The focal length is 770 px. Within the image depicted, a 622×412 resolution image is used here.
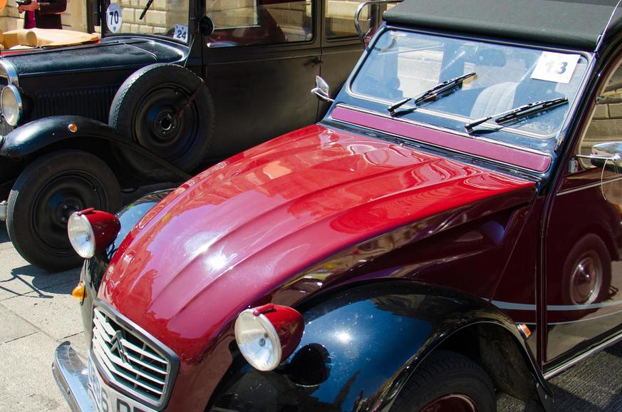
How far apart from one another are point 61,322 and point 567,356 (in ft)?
9.72

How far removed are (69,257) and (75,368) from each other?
2.50 meters

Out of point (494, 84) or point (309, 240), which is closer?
point (309, 240)

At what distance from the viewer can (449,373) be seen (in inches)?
107

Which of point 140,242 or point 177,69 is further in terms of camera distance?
point 177,69

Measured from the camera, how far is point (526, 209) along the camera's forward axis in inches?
124

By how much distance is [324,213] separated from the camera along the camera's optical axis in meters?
2.94

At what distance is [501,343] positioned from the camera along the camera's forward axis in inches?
116

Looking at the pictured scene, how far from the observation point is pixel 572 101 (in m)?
3.25

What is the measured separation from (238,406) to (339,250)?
2.10 feet

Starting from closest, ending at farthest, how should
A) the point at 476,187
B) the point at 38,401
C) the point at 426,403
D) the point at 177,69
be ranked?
the point at 426,403, the point at 476,187, the point at 38,401, the point at 177,69

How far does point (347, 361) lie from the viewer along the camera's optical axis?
97.7 inches

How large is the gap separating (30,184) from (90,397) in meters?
2.67

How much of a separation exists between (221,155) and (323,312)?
13.6 ft

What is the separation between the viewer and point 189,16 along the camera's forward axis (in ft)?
20.2

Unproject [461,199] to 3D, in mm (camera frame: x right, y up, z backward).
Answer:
(586, 26, -3024)

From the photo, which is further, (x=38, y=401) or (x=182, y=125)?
(x=182, y=125)

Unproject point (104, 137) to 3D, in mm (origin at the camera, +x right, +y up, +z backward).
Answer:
(-1490, 494, -5512)

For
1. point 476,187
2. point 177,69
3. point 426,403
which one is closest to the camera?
point 426,403

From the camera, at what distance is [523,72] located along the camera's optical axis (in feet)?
11.3

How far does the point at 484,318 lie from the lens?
2.78 metres

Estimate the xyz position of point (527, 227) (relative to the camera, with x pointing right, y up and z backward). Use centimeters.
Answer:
(88, -9, -315)

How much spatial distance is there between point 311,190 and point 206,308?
74 centimetres
